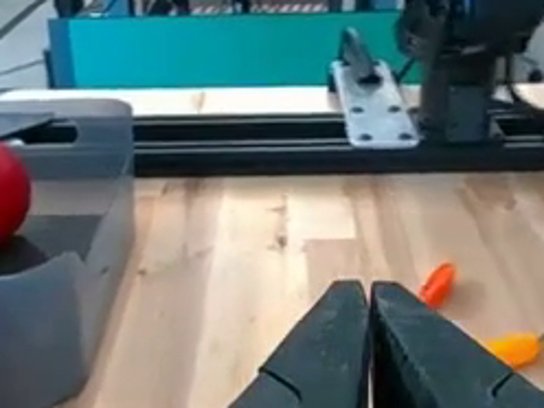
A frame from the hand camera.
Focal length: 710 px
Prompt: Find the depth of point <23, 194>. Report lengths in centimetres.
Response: 42.5 cm

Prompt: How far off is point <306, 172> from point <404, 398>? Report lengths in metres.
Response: 0.455 m

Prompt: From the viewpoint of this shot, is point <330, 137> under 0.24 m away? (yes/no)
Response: no

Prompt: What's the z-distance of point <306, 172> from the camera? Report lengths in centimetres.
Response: 53.1 cm

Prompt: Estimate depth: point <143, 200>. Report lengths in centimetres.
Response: 50.6 cm

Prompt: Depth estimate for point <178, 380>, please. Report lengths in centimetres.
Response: 34.8 cm

